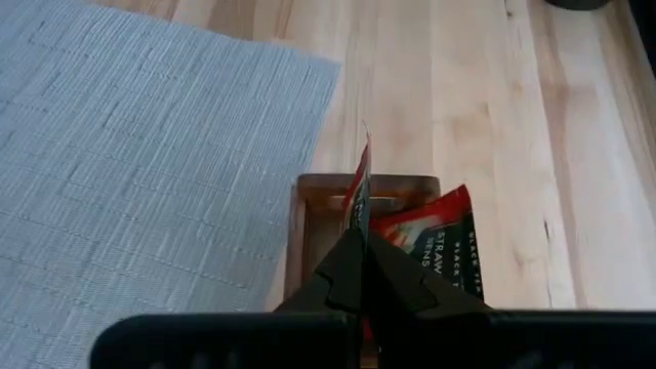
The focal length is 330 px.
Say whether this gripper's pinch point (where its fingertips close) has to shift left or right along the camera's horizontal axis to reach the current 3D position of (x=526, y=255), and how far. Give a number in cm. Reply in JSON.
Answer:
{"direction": "right", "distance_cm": 11.3}

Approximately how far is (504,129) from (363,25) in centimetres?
14.5

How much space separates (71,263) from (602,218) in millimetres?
345

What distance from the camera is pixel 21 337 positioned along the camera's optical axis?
186 mm

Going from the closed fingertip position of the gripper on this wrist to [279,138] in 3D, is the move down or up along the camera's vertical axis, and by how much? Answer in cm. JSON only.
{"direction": "up", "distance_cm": 5.1}

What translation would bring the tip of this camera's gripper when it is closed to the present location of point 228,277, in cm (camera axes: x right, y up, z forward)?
(-7.5, -3.8, 9.3)

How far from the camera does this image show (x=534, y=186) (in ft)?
0.76

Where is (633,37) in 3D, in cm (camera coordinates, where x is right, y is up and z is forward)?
(26.1, 12.8, 28.5)

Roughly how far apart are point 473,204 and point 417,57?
129 millimetres

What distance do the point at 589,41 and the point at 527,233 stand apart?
0.19 metres

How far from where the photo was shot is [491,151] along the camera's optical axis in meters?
0.24

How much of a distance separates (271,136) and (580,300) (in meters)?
0.23

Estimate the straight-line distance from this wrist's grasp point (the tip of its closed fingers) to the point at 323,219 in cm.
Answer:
6.8

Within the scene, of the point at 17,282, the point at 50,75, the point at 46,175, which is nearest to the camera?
the point at 17,282

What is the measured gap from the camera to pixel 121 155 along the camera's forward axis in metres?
0.23

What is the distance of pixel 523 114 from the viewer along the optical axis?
0.25 metres

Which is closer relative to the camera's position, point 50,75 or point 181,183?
point 181,183

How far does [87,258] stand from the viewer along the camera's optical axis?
20.3 centimetres

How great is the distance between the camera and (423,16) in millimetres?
290

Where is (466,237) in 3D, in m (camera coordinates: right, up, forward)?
(0.054, -0.022, 0.135)

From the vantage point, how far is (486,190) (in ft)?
0.75

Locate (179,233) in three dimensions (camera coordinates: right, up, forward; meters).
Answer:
(-0.099, -0.031, 0.211)

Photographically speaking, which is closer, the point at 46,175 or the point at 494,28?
the point at 46,175

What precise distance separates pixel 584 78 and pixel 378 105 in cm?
17.3

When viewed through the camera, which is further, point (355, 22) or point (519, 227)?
point (355, 22)

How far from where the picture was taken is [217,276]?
20.2 centimetres

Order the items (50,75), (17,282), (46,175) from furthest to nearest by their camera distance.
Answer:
(50,75) > (46,175) > (17,282)
